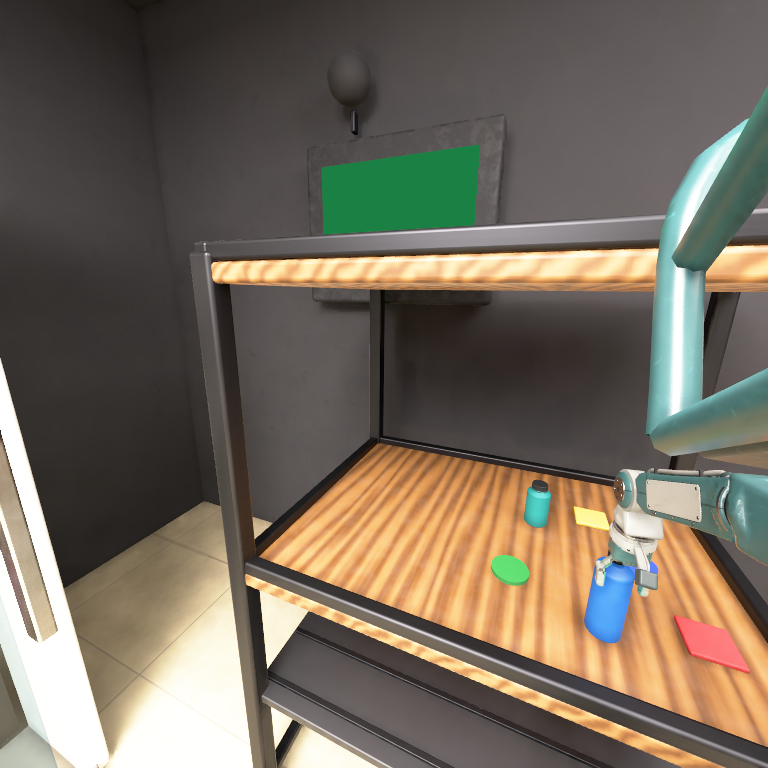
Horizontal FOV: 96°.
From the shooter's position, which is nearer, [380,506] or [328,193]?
[380,506]

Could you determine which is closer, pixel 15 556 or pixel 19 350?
pixel 15 556

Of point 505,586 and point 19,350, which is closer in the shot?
point 505,586

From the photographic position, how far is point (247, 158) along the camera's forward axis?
71.26 inches

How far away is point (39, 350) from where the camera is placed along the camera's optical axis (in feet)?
5.389

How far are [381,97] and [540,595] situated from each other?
6.229 ft

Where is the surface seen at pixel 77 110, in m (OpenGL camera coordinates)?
(-1.489, 1.329, -1.676)

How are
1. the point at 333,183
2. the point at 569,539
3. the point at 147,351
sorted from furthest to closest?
the point at 147,351 > the point at 333,183 > the point at 569,539

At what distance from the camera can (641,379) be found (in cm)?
136.0

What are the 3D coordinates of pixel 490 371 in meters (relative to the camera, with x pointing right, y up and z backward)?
(0.487, 0.057, -1.579)

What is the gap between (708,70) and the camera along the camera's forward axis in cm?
110.0

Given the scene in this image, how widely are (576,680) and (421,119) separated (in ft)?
6.051

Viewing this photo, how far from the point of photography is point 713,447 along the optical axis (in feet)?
0.327

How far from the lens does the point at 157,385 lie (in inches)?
86.29

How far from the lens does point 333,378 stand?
1918mm

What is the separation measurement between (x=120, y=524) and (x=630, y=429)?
9.047 feet

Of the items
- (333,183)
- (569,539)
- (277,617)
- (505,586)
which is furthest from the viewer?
(277,617)

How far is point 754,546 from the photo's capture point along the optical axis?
0.333 meters

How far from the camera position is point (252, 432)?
225.8 centimetres

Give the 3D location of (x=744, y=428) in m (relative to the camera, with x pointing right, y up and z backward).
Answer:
(0.081, -0.010, -0.077)

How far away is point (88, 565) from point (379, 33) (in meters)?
3.015

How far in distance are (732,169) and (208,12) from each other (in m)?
2.584

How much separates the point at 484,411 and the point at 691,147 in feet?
3.860
